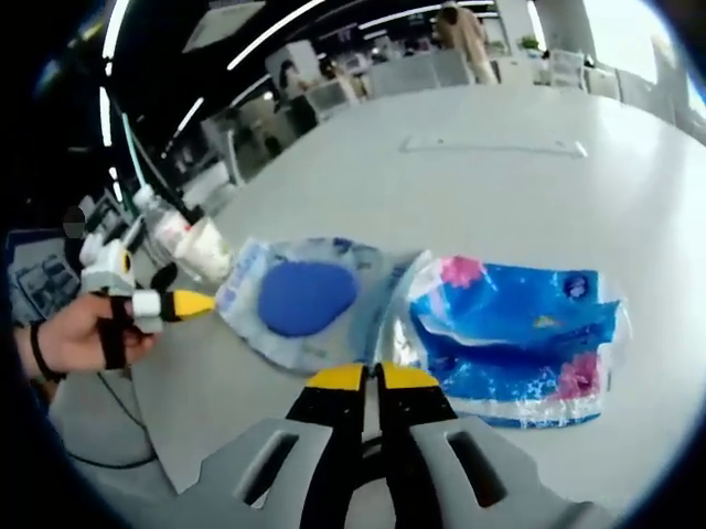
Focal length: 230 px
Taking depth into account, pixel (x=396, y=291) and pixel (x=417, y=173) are 20.1 centimetres apart.
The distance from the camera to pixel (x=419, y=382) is 8.0 centimetres.
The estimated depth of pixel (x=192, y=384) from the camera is 17.9 centimetres.
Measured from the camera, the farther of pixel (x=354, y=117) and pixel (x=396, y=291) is pixel (x=354, y=117).
